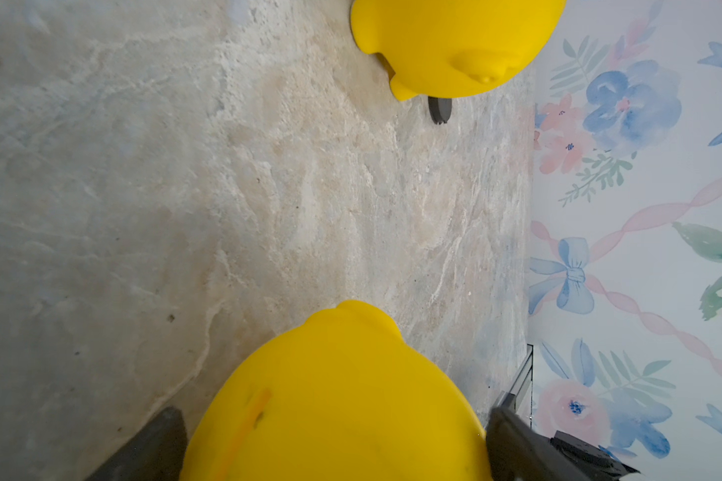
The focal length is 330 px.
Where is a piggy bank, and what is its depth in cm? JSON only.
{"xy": [461, 5], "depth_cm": 15.1}
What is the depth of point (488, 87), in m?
0.185
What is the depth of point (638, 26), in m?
0.575
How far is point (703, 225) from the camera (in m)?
0.541
